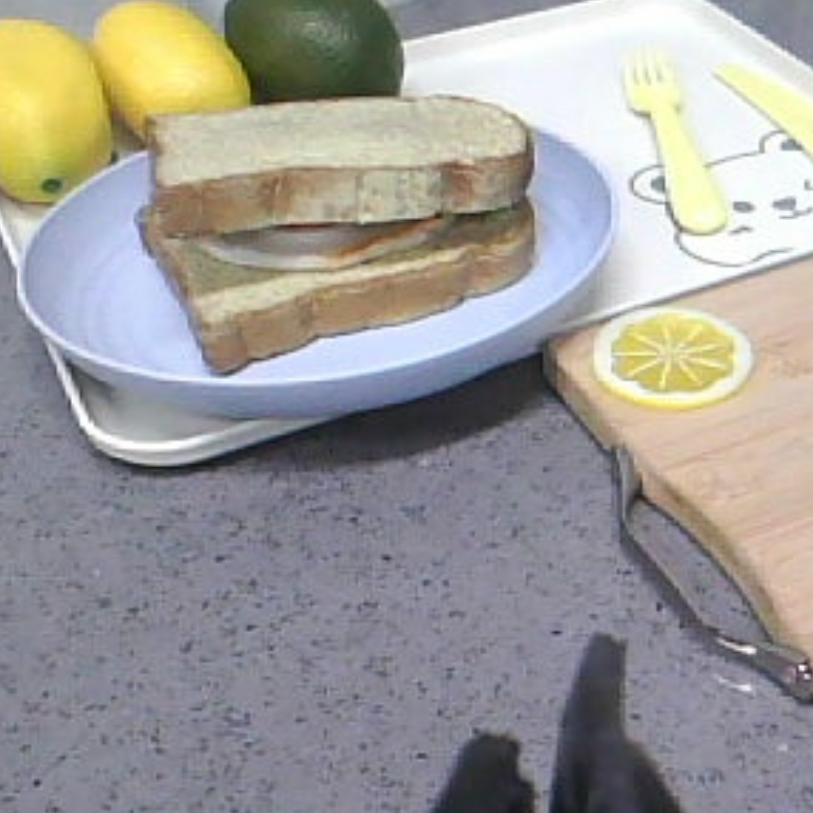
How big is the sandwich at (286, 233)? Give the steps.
True span ≈ 14.8 cm
Edges: (147, 248), (529, 208)
Span in pixels = √((529 - 147)² + (248 - 208)²) = 384 px
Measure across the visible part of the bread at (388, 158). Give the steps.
True span ≈ 13.4 cm
Edges: (154, 174), (534, 149)
Span in pixels = √((534 - 154)² + (174 - 149)²) = 381 px
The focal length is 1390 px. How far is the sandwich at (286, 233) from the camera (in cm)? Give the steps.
Distance from the camera = focal length × true span / span in pixels = 1390 × 14.8 / 384 = 53.6 cm
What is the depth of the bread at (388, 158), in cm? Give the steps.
Distance from the camera = focal length × true span / span in pixels = 1390 × 13.4 / 381 = 48.9 cm
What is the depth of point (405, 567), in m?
0.443
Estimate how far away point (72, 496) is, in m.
0.473
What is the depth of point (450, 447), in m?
0.487
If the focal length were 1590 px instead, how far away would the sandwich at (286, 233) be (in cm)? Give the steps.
Distance from the camera = focal length × true span / span in pixels = 1590 × 14.8 / 384 = 61.3 cm
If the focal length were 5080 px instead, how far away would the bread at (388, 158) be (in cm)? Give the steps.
Distance from the camera = focal length × true span / span in pixels = 5080 × 13.4 / 381 = 178.7 cm
